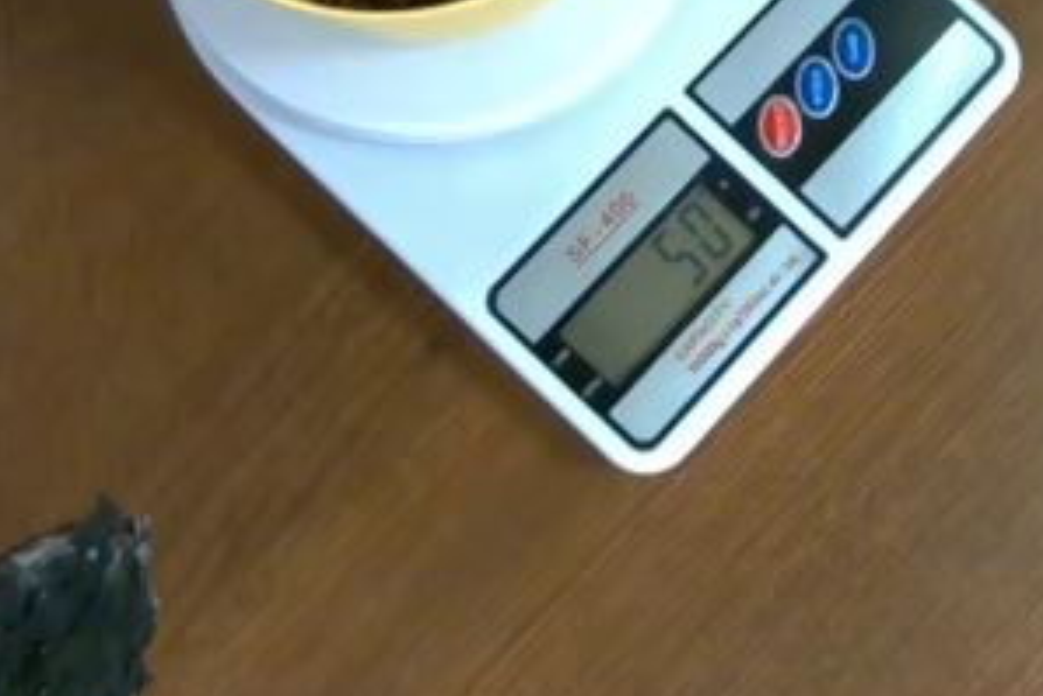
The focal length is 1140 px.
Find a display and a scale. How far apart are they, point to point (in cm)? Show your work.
Display: pixel (694, 246), depth ~ 28.7 cm
Scale: pixel (631, 169), depth ~ 28.8 cm
Gap across the image ~ 2.5 cm
Depth gap = 28.8 - 28.7 = 0.1 cm
Straight-line distance = sqrt(gap across the image**2 + depth gap**2) = sqrt(2.5**2 + 0.1**2) = 2.5 cm
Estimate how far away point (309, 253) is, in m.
0.305
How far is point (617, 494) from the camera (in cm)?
29.0
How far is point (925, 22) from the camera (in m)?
0.301
